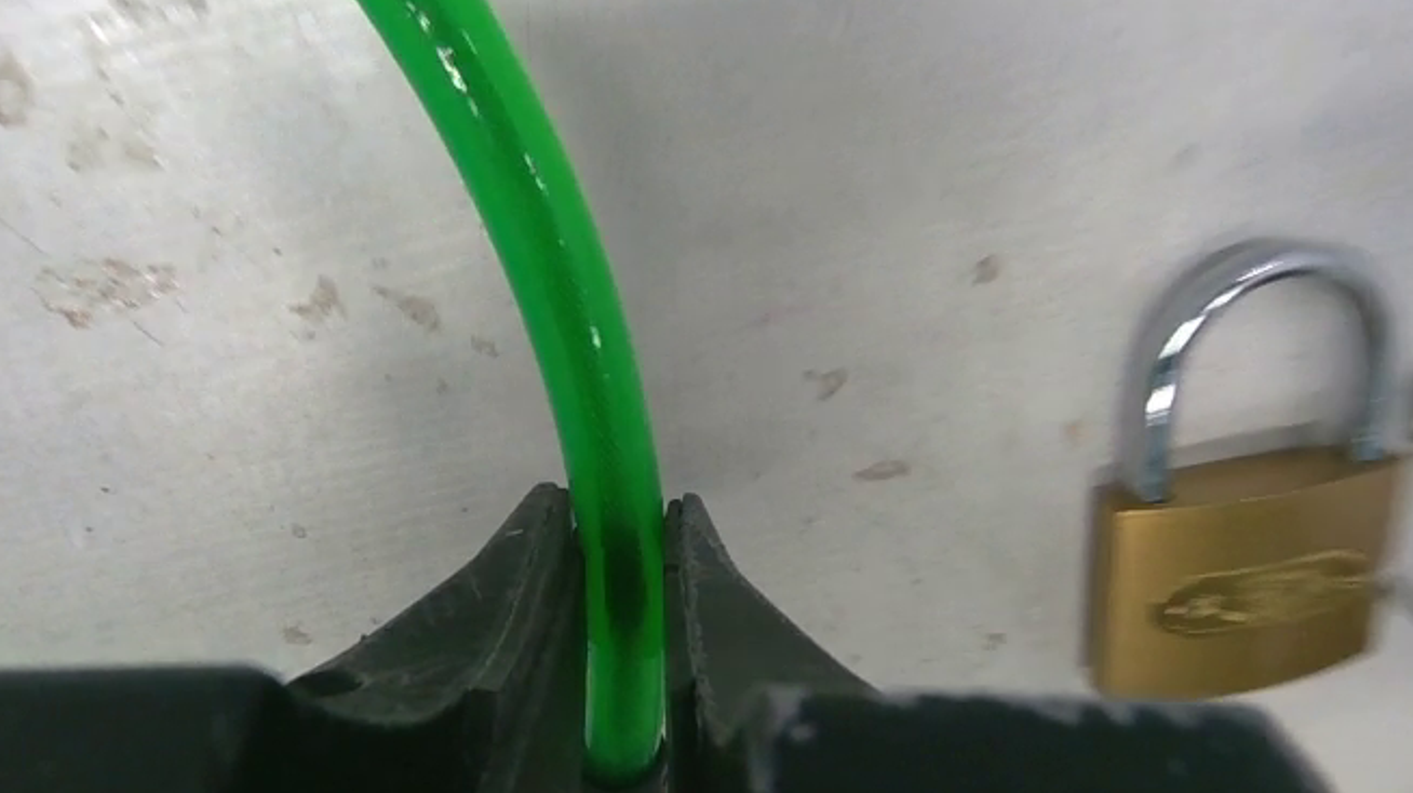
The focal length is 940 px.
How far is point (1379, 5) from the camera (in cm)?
17.3
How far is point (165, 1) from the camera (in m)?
0.143
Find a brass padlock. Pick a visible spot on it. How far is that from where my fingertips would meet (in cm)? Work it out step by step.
Where the fingertips would meet: at (624, 509), depth ≈ 14.9 cm
Brass padlock: at (1236, 541), depth ≈ 19.3 cm
Forward = object depth - fingertip depth = 19.3 - 14.9 = 4.4 cm
Right of the fingertips ≈ 12.6 cm
Down from the fingertips ≈ 1.2 cm
Straight-line distance = √(forward² + right² + down²) = √(4.4² + 12.6² + 1.2²) = 13.4 cm
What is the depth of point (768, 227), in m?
0.170
